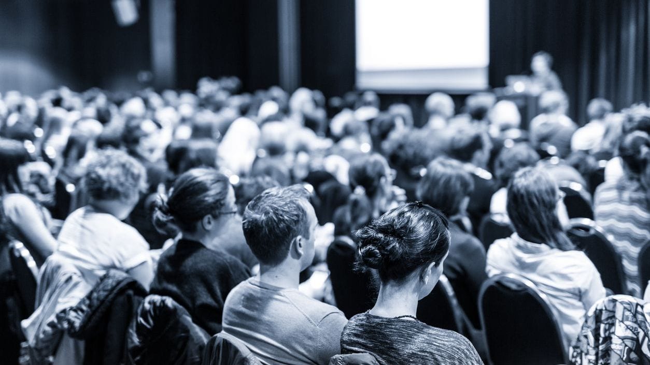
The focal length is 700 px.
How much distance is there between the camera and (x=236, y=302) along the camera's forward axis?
205 cm

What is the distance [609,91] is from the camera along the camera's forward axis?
34.0 feet

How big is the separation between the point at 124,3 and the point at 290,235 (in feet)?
49.8

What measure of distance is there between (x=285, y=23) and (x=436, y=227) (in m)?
14.6

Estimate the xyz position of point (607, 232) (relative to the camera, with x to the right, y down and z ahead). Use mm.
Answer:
(1569, 277, 3867)

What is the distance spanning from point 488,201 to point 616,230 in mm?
919

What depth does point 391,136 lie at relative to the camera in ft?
20.5

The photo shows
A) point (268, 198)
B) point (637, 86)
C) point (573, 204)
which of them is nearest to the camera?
point (268, 198)

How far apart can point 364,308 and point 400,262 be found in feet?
4.31

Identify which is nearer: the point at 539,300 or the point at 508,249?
the point at 539,300

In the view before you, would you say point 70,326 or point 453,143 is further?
point 453,143

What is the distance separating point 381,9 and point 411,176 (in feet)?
29.1

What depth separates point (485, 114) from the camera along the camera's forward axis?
760cm

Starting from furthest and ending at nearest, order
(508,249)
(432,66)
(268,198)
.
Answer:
(432,66)
(508,249)
(268,198)

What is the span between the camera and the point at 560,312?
8.43 ft

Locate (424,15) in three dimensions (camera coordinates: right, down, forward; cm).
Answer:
(173, -292, 1215)

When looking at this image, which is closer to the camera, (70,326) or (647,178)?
(70,326)

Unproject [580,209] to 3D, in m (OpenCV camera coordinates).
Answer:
(1.53, 0.16, 4.17)

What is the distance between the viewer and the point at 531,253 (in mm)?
2686

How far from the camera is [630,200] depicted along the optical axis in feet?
12.3

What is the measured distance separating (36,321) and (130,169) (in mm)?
741

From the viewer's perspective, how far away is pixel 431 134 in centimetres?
697

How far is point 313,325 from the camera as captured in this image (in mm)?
1935
